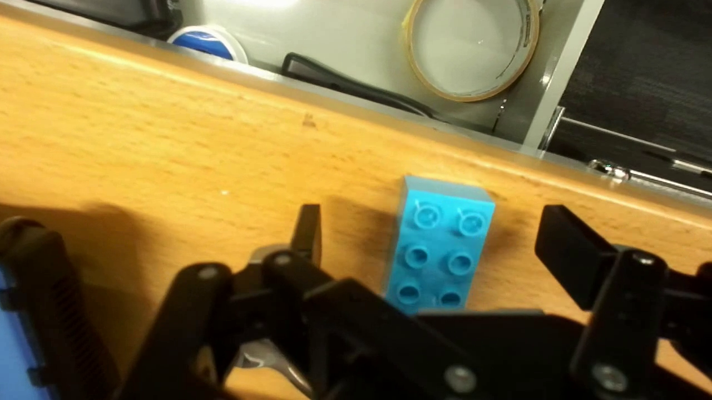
### Of the two, the blue brick @ (440, 250) and point (571, 240), which is closest to the camera? It may not be in the frame, in which case answer "can't see it".
Point (571, 240).

